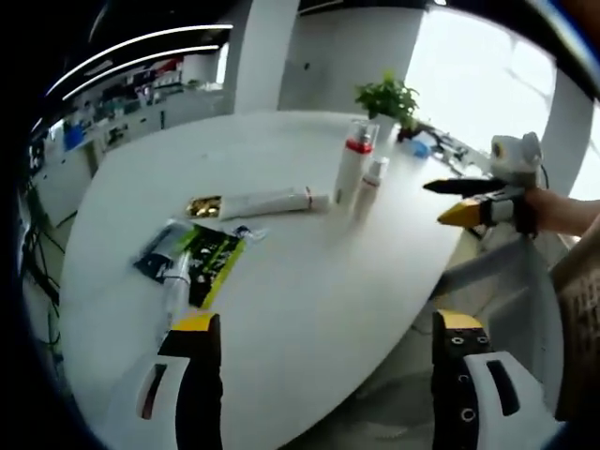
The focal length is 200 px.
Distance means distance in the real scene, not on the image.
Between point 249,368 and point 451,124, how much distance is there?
2547mm

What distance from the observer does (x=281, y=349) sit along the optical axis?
0.577ft

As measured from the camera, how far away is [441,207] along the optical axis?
47.2cm

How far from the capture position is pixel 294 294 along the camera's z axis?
0.748 feet

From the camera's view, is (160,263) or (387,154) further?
(387,154)

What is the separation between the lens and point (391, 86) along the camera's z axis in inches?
30.55

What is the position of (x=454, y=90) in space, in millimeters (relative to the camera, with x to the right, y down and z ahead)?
(1500, -1557, 1397)

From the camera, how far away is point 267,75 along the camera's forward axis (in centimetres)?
206.2

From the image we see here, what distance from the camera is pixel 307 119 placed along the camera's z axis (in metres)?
0.96

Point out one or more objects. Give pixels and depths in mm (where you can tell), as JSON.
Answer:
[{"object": "smaller white spray bottle", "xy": [369, 186], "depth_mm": 297}, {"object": "white round table", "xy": [281, 309], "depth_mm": 210}, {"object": "potted green plant", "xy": [387, 97], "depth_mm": 787}, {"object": "clear small bottle", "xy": [175, 286]}]

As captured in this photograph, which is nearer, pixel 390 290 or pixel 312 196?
pixel 390 290

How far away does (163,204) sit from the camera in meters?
0.30

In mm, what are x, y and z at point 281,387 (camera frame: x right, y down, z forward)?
(-36, 151, 145)

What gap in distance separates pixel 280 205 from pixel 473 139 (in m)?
2.36

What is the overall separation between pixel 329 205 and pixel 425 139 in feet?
2.52

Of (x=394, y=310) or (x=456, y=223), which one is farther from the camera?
(x=394, y=310)

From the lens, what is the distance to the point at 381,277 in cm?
26.9

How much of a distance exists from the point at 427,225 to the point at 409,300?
0.695 feet
